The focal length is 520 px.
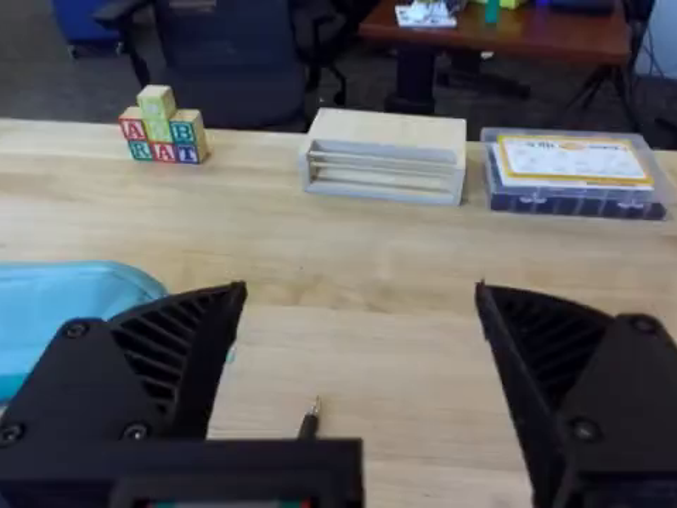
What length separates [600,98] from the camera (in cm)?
257.3

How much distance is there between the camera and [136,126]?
62.9 cm

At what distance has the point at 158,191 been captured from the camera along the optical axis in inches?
24.02

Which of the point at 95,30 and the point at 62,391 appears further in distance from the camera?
the point at 95,30

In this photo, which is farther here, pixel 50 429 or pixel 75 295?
pixel 75 295

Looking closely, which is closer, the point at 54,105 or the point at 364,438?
the point at 364,438

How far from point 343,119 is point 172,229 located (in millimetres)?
239

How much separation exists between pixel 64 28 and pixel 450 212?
3.290 m

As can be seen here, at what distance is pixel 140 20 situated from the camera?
3.585 m

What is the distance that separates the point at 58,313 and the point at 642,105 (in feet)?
9.518

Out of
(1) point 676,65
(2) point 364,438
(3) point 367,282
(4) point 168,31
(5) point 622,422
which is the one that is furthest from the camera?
(1) point 676,65

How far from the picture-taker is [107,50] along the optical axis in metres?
3.174

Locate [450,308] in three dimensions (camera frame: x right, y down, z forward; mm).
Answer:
(102, 49, 466)

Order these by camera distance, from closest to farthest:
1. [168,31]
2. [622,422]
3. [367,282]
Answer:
1. [622,422]
2. [367,282]
3. [168,31]

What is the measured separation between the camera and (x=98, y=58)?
3134 mm

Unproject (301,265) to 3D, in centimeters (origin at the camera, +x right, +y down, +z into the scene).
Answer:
(-3.7, 1.2, 51.3)

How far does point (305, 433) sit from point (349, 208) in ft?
0.910

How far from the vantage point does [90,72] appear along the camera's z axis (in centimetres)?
297.4

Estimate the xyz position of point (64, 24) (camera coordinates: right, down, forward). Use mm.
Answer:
(-1595, -1337, 3039)

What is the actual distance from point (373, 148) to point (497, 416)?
1.063 feet

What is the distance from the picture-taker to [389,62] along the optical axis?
3.024 m

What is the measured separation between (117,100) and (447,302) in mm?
2690

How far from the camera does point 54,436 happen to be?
10.9 centimetres
